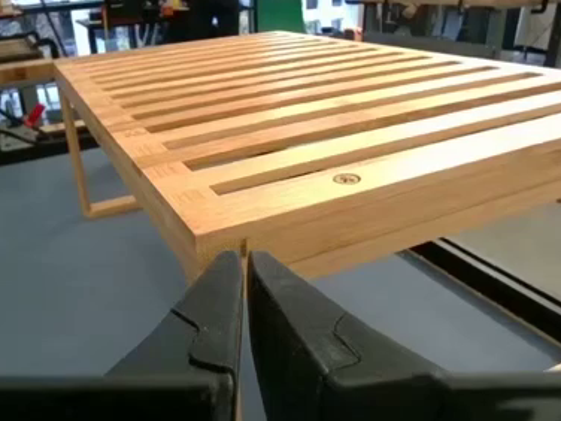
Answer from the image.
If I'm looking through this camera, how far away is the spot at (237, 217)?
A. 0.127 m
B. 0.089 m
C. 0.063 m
A. 0.127 m
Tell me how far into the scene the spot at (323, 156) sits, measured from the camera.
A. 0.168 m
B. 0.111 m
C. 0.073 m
A. 0.168 m
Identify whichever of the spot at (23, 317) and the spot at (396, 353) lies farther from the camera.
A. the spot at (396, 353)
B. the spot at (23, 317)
B. the spot at (23, 317)
